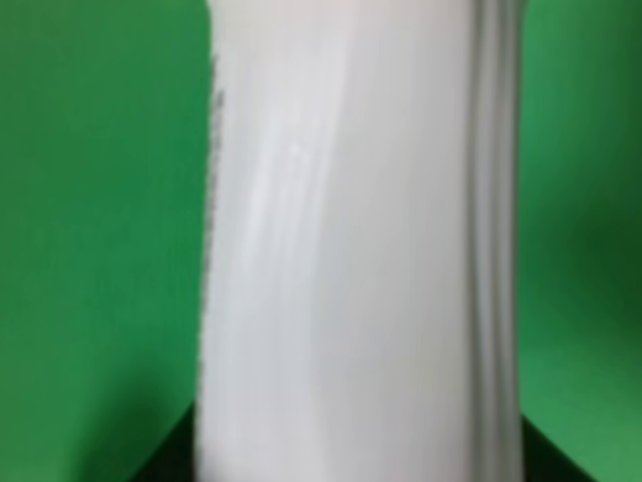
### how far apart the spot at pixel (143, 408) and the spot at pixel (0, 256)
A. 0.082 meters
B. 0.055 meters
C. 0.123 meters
C

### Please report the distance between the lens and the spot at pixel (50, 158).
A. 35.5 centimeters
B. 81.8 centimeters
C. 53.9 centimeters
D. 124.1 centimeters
A

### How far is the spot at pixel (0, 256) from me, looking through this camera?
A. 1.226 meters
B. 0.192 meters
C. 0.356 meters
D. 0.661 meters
C

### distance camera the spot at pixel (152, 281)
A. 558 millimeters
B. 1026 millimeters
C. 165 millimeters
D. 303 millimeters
D

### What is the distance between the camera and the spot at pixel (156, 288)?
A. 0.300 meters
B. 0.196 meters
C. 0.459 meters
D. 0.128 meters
A

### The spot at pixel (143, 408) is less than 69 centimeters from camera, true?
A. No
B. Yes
B

